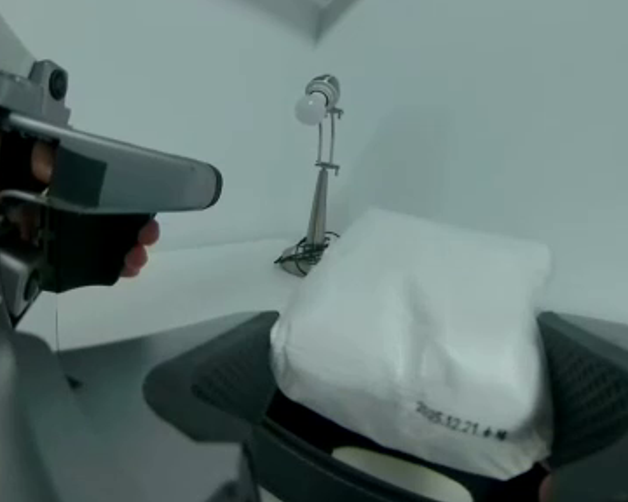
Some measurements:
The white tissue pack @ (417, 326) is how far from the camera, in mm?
about 74 mm
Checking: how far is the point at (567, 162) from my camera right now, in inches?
about 12.5 in
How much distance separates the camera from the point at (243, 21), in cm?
about 60.7 cm
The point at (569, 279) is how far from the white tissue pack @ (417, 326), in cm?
about 52.2 cm
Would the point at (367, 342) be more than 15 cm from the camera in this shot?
no
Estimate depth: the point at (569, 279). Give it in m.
about 0.355 m
